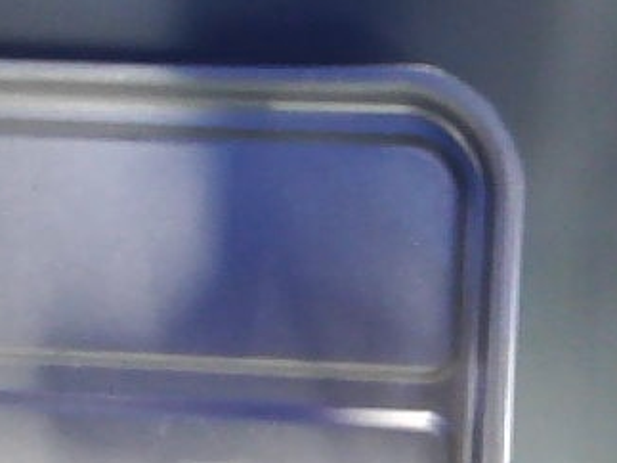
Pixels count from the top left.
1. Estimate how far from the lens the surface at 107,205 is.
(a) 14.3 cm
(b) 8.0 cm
a
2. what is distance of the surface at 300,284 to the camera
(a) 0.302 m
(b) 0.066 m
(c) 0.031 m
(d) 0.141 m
d
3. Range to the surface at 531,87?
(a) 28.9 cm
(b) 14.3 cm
b
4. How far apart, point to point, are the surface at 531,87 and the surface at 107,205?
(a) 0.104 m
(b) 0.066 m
b
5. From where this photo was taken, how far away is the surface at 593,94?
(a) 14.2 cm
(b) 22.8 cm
a
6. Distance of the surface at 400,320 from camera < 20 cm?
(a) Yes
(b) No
a
